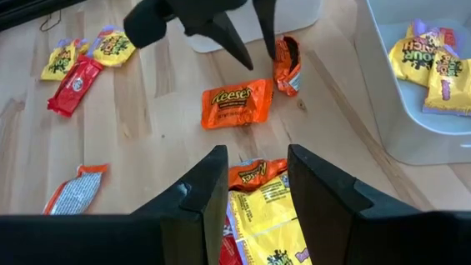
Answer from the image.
**How far would the fingers have to move in a straight line to touch the yellow candy packet at (467, 93)?
(1) 517 mm
(2) 121 mm
(3) 59 mm
(4) 250 mm**
4

**How far would the fingers have to move in a straight line to touch the red candy at (77, 81)?
(1) 160 mm
(2) 75 mm
(3) 735 mm
(4) 343 mm**
4

**How far would the fingers have to move in a straight line to touch the orange candy at (237, 103)?
(1) 191 mm
(2) 290 mm**
1

